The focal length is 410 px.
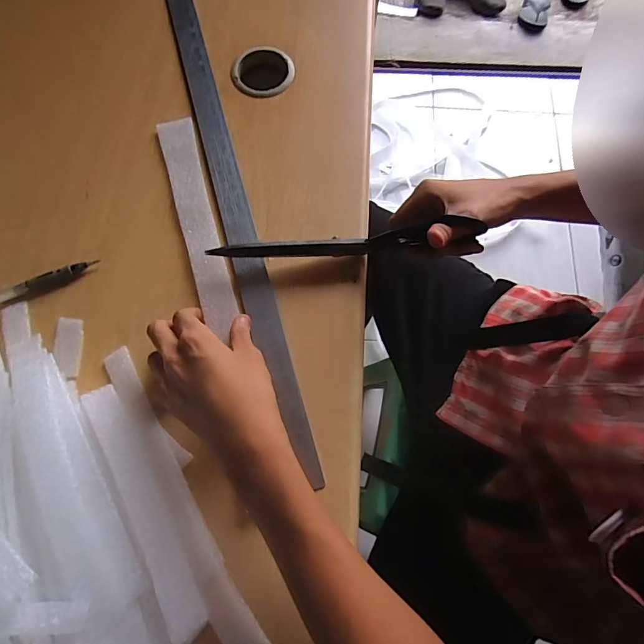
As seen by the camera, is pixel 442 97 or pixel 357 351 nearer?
pixel 357 351

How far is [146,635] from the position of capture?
291 millimetres

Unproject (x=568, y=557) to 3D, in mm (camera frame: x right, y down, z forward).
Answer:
(194, 184, 322)

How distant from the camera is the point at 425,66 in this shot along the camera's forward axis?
1.40 m

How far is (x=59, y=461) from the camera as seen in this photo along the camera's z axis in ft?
0.97

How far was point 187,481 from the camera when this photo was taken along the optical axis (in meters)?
0.33

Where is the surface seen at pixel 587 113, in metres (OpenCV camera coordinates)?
(0.921, -0.726, 1.427)

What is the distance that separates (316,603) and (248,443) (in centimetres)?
10.0

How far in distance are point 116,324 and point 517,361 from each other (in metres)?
0.39

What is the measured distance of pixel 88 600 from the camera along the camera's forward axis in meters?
0.28

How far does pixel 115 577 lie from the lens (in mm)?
288

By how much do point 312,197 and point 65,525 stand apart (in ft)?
1.12

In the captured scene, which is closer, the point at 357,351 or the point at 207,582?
the point at 207,582

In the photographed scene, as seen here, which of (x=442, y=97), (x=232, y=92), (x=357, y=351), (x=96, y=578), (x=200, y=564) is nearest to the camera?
(x=96, y=578)

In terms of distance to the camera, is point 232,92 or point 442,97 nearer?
point 232,92

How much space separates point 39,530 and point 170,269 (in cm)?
22.4

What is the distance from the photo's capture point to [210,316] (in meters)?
0.37

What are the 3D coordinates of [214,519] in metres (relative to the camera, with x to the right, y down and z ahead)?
(-0.086, 0.159, 0.330)

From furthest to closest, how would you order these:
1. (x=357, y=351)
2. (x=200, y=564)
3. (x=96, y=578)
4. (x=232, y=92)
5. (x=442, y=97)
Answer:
1. (x=442, y=97)
2. (x=232, y=92)
3. (x=357, y=351)
4. (x=200, y=564)
5. (x=96, y=578)

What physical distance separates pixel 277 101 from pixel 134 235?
0.684 ft

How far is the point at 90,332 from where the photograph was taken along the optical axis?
0.37 meters

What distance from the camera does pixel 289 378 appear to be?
36.5cm

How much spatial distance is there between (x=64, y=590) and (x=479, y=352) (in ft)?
1.37
